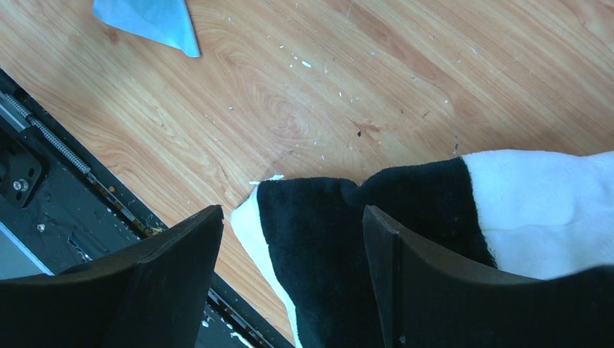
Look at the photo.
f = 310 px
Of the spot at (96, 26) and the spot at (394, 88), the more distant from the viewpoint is the spot at (96, 26).
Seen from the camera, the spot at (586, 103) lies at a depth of 21.8 cm.
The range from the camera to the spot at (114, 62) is 30.6 cm.
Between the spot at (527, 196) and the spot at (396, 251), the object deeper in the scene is the spot at (527, 196).
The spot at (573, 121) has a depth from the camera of 22.1 cm.
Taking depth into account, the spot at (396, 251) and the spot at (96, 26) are 35.6 cm apart.
